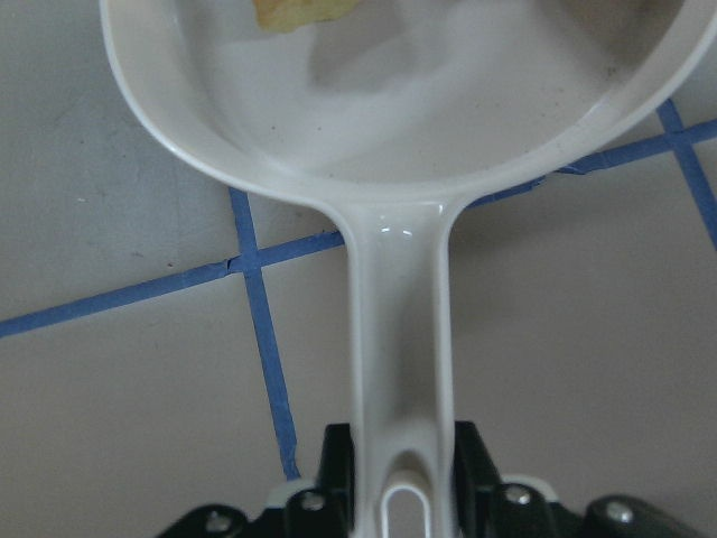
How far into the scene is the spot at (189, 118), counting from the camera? roughly 7.8 in
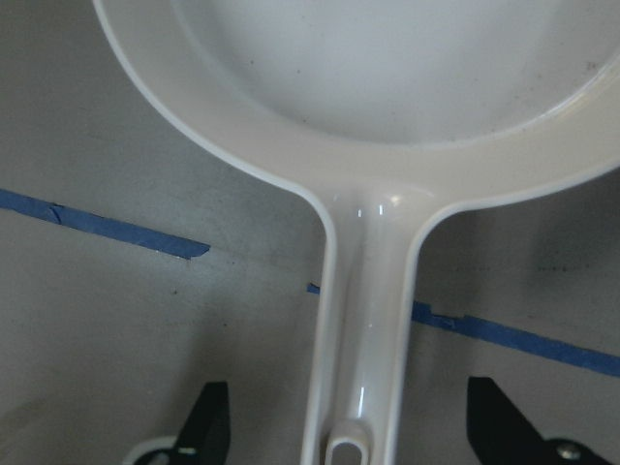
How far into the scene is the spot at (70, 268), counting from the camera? roughly 9.9 in
